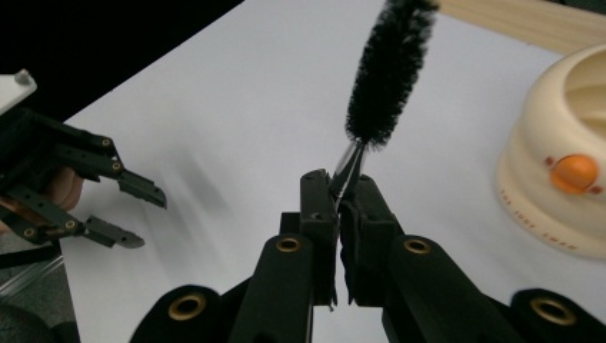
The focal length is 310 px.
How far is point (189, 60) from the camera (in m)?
0.470
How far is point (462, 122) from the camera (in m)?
0.279
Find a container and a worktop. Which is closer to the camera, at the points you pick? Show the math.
Container: pixel (565, 165), depth: about 15.1 cm
Worktop: pixel (236, 92), depth: about 39.6 cm
Comparison: 15.1 < 39.6
Closer: container
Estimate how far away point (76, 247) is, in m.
0.334
